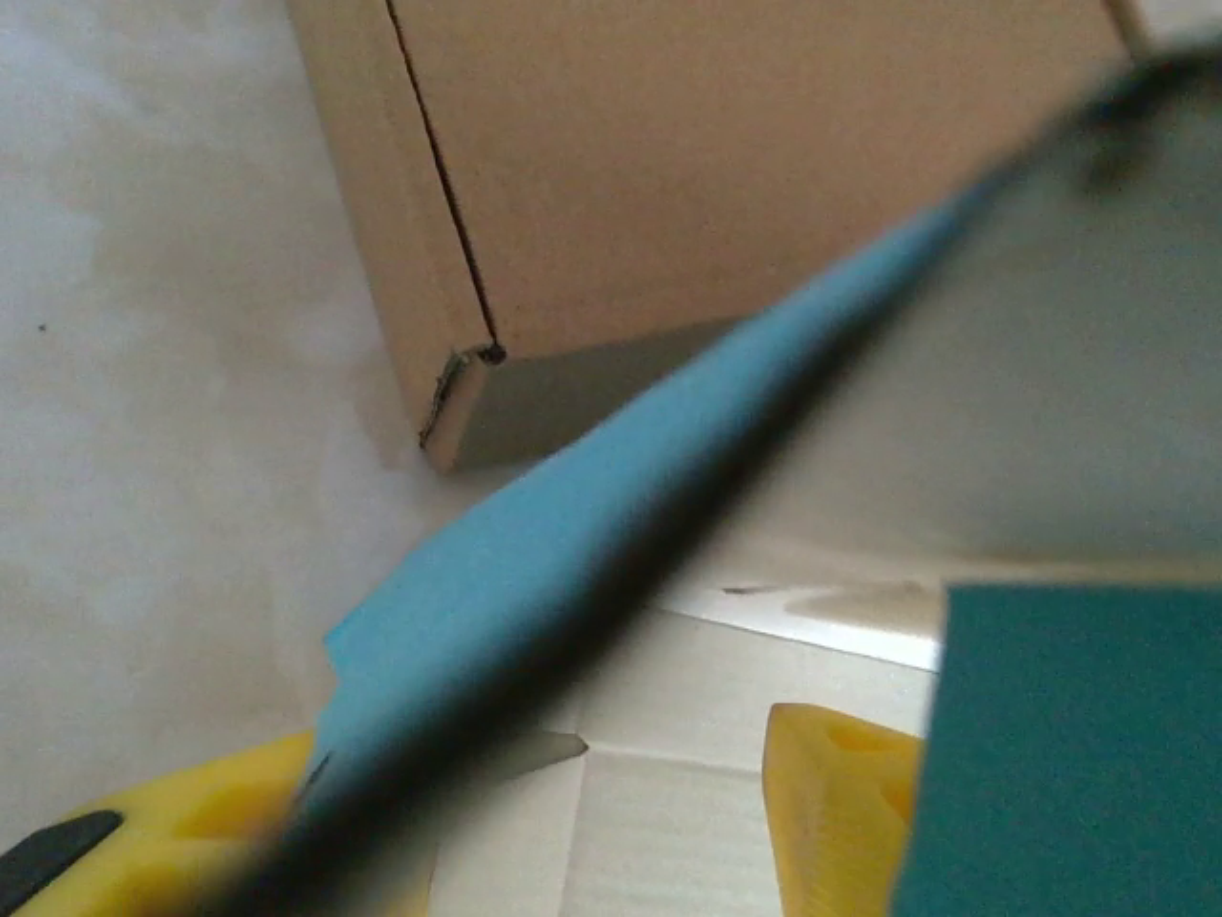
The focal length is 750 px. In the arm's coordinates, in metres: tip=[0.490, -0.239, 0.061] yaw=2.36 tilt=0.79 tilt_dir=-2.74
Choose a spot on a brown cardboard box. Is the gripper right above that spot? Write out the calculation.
Brown cardboard box: pixel (583, 182)
Going straight down, the gripper lands at: (518, 718)
Offset right in the picture ≈ -0.009 m (measured parallel to the ground, though from here the point appears right of the landing spot)
Offset up in the picture ≈ 0.070 m
Picture right, in the arm's axes = (cos(yaw), sin(yaw)) = (cos(2.36), sin(2.36)) = (-0.710, 0.704)
Picture up, in the arm's axes = (-sin(yaw), cos(yaw)) = (-0.704, -0.710)
Move = offset right × picture right + offset up × picture up = -0.009 × (-0.710, 0.704) + 0.070 × (-0.704, -0.710) = (-0.043, -0.056) m
Goal = tip + move = (0.490, -0.239) + (-0.043, -0.056) = (0.447, -0.295) m
Length of the move = √((-0.043)² + (-0.056)²) = 0.071 m
Lined up (within 0.02 m)? 0.071 ≥ 0.02, so no
